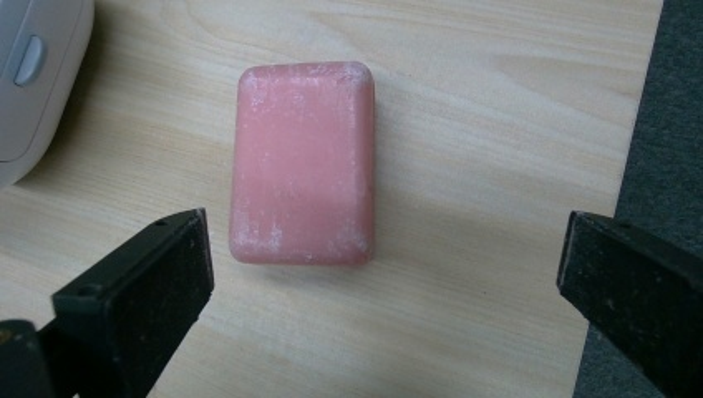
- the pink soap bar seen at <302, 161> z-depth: 13.0 centimeters.
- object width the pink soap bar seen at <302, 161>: 5.2 centimeters.
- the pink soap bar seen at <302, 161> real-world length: 7.5 centimeters.
